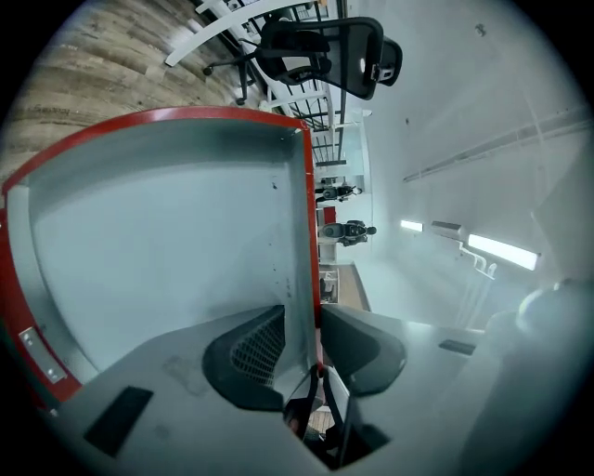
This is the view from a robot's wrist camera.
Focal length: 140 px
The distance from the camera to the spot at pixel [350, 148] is 4.91 meters.
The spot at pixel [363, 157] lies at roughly 4.71 meters from the camera.
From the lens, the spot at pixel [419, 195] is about 3.45 meters away.
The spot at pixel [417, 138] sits 3.01 meters from the camera.
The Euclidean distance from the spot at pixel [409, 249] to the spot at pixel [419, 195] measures 1.71 meters.
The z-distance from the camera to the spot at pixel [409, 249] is 3.82 meters.
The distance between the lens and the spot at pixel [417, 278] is 3.21 meters.
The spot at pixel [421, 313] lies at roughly 2.01 meters from the camera.
